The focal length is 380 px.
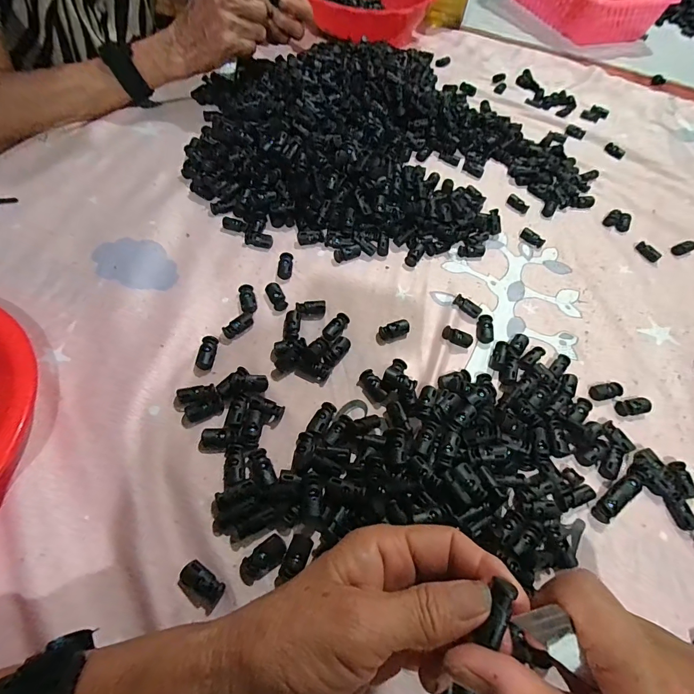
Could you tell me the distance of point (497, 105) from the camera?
1.863 ft

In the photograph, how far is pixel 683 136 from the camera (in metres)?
0.568

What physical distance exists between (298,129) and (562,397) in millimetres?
372

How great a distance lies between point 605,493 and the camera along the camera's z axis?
286 millimetres

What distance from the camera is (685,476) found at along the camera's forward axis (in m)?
0.297

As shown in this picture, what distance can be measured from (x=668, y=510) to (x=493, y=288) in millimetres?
230

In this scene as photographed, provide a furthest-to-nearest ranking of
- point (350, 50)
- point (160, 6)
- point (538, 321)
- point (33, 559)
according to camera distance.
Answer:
point (160, 6) → point (350, 50) → point (538, 321) → point (33, 559)

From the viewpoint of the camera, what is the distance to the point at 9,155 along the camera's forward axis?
41.3 centimetres

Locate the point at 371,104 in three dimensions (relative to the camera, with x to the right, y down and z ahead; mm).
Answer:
(31, -308, 484)

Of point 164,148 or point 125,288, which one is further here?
point 164,148

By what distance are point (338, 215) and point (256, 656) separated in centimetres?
35.8

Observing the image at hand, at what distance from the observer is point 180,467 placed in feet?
0.874

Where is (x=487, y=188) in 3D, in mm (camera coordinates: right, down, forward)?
(173, -195, 469)

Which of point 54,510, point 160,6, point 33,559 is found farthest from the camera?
point 160,6

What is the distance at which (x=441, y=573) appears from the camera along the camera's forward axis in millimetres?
191

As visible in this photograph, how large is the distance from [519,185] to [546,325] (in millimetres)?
215

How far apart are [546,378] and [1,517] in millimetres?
412

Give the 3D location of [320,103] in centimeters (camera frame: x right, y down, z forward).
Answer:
(-3.1, -28.1, 44.0)

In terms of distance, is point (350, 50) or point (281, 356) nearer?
point (281, 356)

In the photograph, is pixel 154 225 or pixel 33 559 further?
pixel 154 225

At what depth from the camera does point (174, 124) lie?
48.5 centimetres

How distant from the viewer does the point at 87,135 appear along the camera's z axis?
0.439 metres

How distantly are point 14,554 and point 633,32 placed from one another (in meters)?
1.152
